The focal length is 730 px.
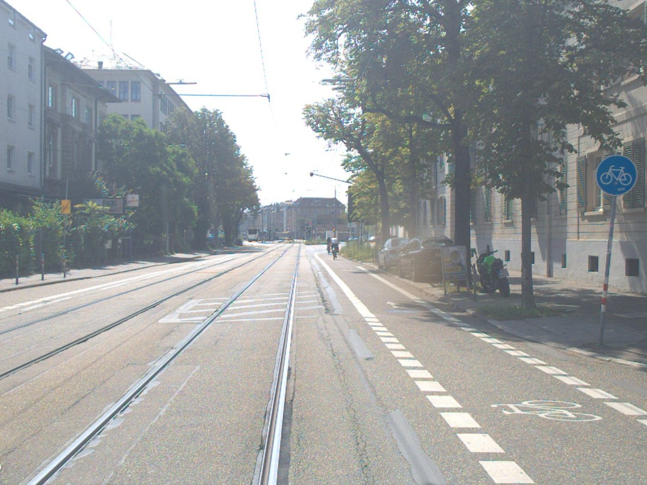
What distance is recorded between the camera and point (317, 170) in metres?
49.4

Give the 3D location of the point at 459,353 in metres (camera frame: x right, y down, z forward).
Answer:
(1.89, 1.47, 10.14)

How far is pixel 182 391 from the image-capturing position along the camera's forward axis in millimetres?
7372

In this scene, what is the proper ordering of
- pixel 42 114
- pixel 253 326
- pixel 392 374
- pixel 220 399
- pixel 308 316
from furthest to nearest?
pixel 42 114
pixel 308 316
pixel 253 326
pixel 392 374
pixel 220 399

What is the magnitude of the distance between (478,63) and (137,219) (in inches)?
1528

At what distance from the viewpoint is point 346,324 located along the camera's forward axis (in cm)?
1300

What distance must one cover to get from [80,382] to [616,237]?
16.6 metres

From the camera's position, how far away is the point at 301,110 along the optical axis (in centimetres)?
3766

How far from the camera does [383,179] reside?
151ft

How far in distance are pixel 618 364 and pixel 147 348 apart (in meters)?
6.54

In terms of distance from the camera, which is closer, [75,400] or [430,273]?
[75,400]

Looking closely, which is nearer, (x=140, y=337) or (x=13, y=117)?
(x=140, y=337)

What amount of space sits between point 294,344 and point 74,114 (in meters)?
49.4

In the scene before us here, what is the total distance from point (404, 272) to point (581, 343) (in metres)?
16.5

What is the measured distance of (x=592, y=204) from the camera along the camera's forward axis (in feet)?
73.0

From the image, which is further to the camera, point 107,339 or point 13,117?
point 13,117

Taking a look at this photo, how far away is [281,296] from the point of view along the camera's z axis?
61.9 feet

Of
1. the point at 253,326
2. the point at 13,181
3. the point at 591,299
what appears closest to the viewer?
the point at 253,326

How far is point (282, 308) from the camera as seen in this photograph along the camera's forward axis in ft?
51.9

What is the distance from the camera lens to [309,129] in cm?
3805

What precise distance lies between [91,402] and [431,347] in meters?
5.28

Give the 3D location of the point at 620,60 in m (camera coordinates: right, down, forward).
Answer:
(5.16, -3.02, 12.58)

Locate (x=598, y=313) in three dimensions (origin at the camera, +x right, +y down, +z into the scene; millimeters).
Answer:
(5512, 1364, 14562)
